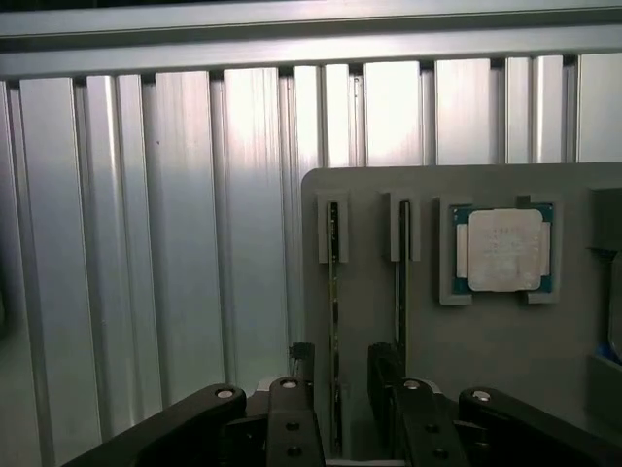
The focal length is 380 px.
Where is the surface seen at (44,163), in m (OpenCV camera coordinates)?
(-0.158, -0.044, 0.226)

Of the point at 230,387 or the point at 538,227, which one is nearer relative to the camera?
the point at 230,387

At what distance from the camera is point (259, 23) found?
21.4 cm

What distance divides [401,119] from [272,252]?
10.7 cm

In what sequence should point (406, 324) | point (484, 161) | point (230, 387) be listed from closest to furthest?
point (230, 387) < point (406, 324) < point (484, 161)

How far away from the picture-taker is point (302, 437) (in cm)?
8.1

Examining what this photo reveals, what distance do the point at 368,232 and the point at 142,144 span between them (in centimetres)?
14.2

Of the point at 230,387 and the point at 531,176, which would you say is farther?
the point at 531,176

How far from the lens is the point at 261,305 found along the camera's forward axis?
0.229 m

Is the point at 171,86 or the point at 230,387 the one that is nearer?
the point at 230,387

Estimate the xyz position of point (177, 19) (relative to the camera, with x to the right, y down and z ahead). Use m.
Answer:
(-0.075, -0.124, 0.215)

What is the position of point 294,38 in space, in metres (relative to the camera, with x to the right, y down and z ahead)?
(-0.009, -0.114, 0.217)

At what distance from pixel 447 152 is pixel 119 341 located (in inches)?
8.88

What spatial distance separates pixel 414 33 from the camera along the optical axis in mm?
214

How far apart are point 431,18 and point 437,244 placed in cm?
12.6

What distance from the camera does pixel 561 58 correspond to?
0.696 feet

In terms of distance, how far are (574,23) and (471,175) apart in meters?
0.104

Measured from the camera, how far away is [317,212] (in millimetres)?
213

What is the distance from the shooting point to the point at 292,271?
0.227 meters

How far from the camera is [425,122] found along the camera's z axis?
0.218 metres

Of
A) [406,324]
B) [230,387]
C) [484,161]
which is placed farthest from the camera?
[484,161]

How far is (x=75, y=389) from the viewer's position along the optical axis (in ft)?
0.770

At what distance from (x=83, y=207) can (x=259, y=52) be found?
0.139 m
